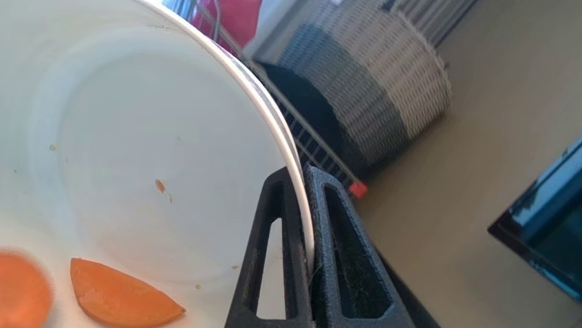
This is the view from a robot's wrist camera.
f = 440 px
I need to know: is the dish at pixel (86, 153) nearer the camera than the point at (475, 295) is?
yep
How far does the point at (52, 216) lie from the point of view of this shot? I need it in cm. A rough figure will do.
15 cm, roughly.
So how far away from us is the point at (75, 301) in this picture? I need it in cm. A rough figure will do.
I'd say 15 cm.
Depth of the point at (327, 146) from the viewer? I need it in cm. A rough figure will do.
Close to 96 cm.
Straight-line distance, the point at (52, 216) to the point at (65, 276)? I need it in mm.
That's roughly 22 mm.
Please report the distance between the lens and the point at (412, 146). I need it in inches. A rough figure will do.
Estimated at 44 in.
